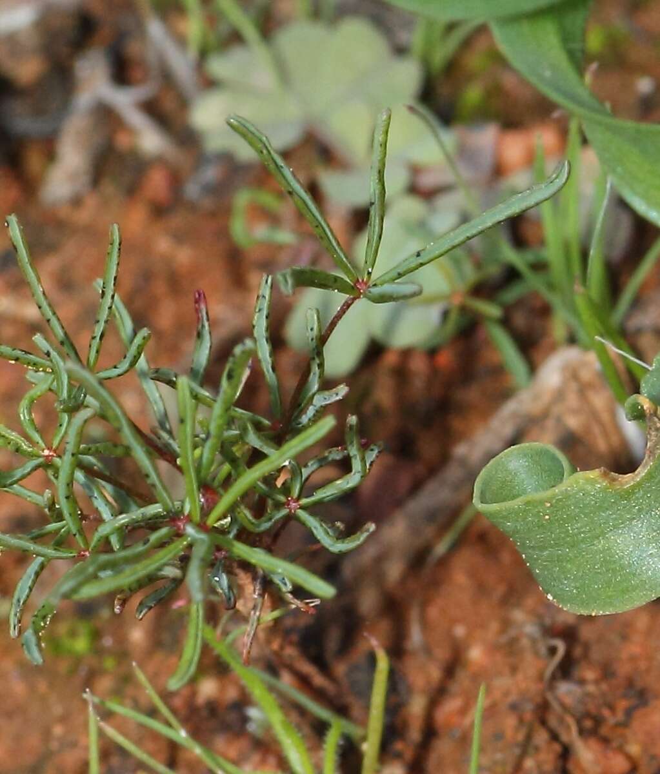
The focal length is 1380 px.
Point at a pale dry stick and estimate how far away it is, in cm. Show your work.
Position in the image: (465, 469)
Edges: (325, 611), (595, 360)
Span in the image = √((595 − 325)² + (611 − 360)²) = 369 px
Real span ≈ 3.7 cm
Distance from the camera = focal length × real span / span in the image = 1380 × 3.7 / 369 = 13.8 cm
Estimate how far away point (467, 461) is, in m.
0.14
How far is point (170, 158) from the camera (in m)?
0.18
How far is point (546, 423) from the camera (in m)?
0.14
